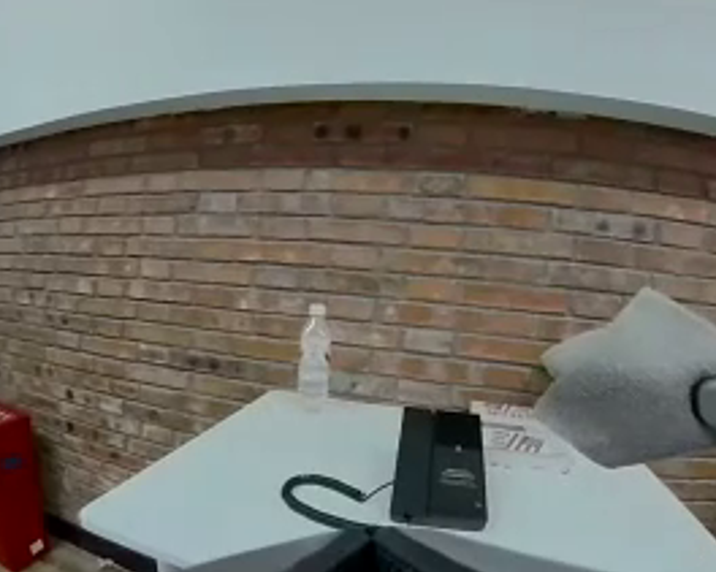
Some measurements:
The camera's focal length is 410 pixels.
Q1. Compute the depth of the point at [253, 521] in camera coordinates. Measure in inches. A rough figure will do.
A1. The distance between the lens and the point at [253, 521] is 17in.

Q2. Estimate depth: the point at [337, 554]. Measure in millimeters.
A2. Measured from the camera, the point at [337, 554] is 90mm away.

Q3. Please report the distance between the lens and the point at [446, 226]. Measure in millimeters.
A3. From the lens, the point at [446, 226] is about 891mm away.

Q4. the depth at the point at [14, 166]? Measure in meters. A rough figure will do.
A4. Relative to the camera, the point at [14, 166] sits at a depth of 1.21m.

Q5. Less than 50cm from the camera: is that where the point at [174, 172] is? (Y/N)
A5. N.

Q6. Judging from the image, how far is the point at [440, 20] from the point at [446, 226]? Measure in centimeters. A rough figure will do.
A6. The distance from the point at [440, 20] to the point at [446, 226] is 43cm.

